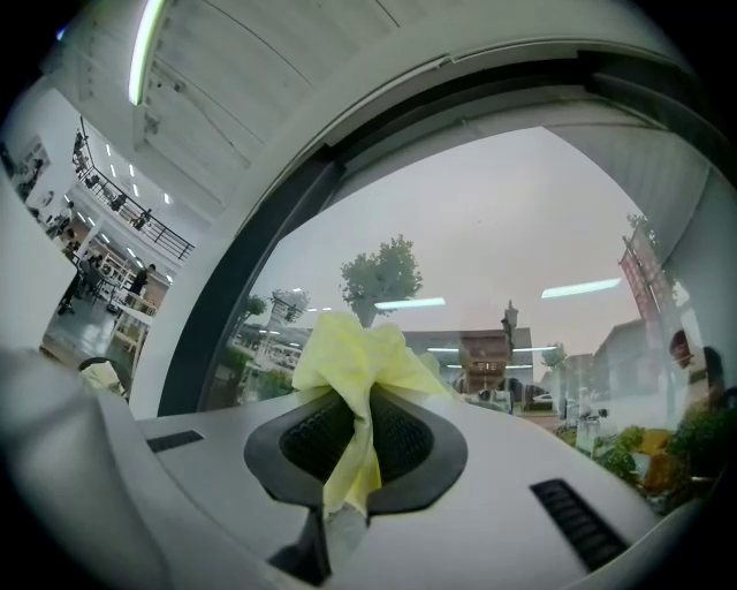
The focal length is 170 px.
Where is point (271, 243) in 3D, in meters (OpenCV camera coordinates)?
(-0.384, -0.212, 0.637)

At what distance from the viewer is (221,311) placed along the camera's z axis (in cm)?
47.4

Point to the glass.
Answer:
(494, 229)

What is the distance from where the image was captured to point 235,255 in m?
0.529

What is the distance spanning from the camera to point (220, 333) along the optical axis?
462mm

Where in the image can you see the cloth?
(349, 357)

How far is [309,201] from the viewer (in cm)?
79.4

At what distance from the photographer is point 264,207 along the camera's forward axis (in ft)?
2.064

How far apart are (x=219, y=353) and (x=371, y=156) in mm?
1269

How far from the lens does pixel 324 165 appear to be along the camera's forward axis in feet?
2.930

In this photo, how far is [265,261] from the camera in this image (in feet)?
2.011

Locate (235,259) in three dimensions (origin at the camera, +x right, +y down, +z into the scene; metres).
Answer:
(-0.464, -0.129, 0.527)

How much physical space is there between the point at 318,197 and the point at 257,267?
516 millimetres

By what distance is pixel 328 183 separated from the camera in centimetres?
90.7
